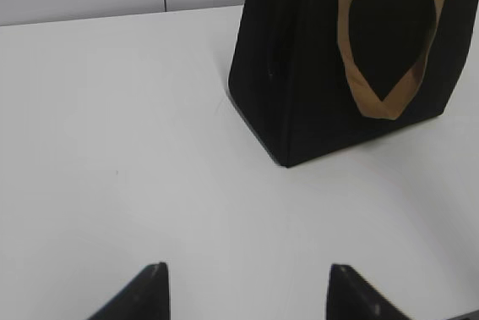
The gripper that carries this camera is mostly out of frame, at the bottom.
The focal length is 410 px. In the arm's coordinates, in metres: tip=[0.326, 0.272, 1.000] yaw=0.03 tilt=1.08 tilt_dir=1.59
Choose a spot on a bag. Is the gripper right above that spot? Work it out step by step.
Bag: pixel (307, 88)
Where the gripper would land: below the image
Error right in the image ≈ 0.065 m
Error up in the image ≈ 0.290 m
Image right, in the arm's axes = (cos(yaw), sin(yaw)) = (cos(0.03), sin(0.03)) = (1.000, 0.030)
Image up, in the arm's axes = (-sin(yaw), cos(yaw)) = (-0.030, 1.000)
Move = error right × image right + error up × image up = 0.065 × (1.000, 0.030) + 0.290 × (-0.030, 1.000) = (0.056, 0.292) m
Goal = tip + move = (0.326, 0.272) + (0.056, 0.292) = (0.382, 0.564) m
Length of the move = √(0.056² + 0.292²) = 0.297 m
Lined up (within 0.02 m)? 0.297 ≥ 0.02, so no
